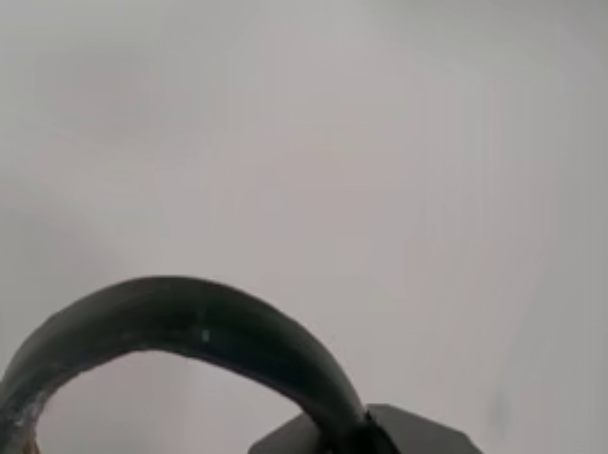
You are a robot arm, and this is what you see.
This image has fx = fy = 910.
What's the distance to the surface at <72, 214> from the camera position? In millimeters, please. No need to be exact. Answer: 122 millimetres
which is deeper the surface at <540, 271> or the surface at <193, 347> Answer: The surface at <540, 271>
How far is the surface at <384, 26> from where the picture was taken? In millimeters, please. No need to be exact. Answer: 117 millimetres
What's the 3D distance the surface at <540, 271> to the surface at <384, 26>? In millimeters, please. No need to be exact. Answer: 38 millimetres
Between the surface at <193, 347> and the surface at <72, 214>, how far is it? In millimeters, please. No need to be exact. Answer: 53 millimetres
